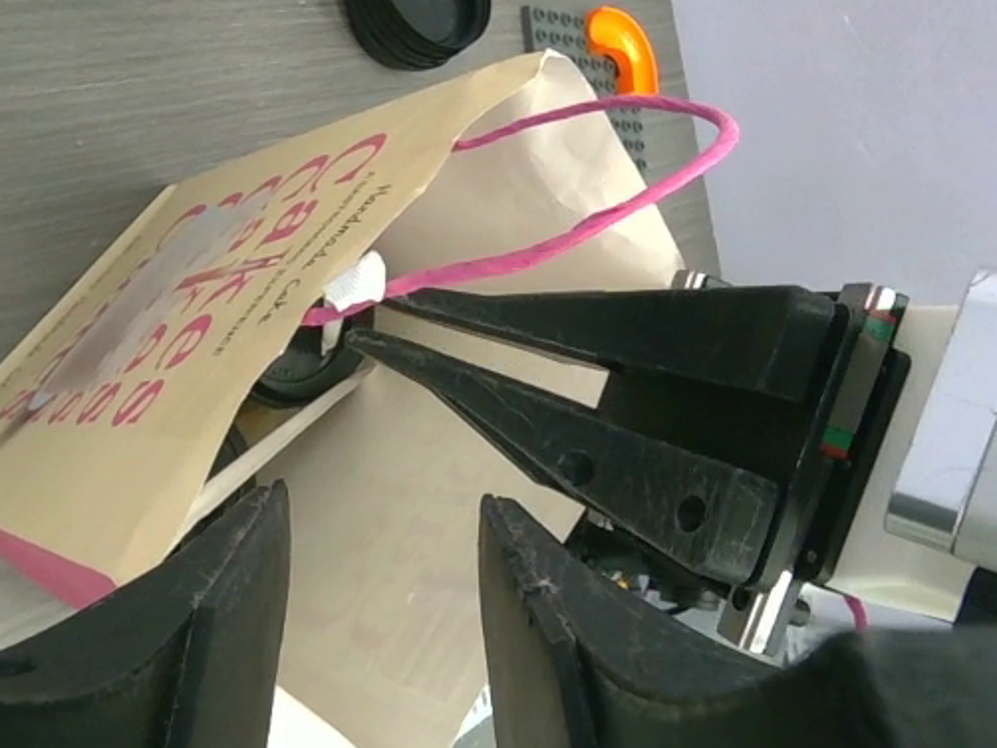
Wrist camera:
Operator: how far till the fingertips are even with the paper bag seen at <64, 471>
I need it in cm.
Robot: The paper bag seen at <64, 471>: 6.6 cm.
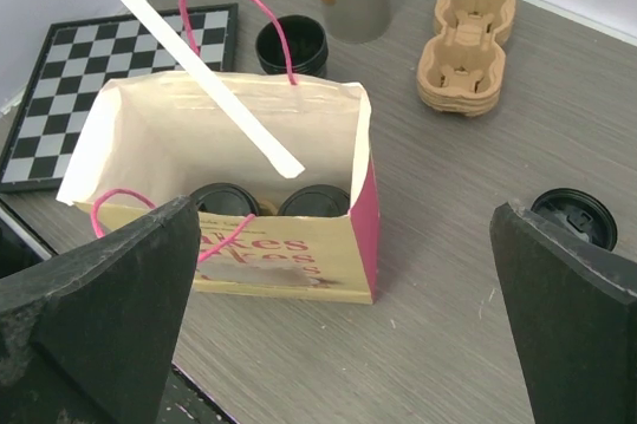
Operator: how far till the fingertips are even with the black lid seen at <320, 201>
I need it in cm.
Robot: The black lid seen at <320, 201>: 21.0 cm.
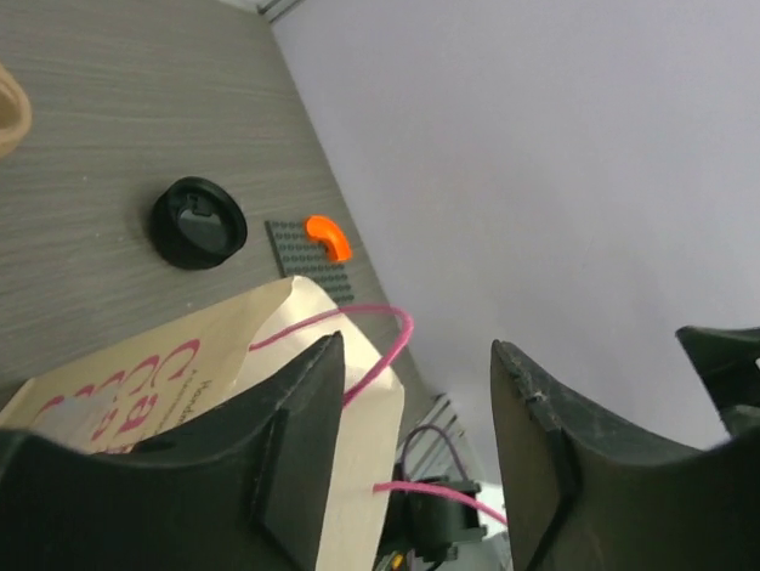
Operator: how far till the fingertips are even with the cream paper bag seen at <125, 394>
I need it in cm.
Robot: The cream paper bag seen at <125, 394>: 5.0 cm.
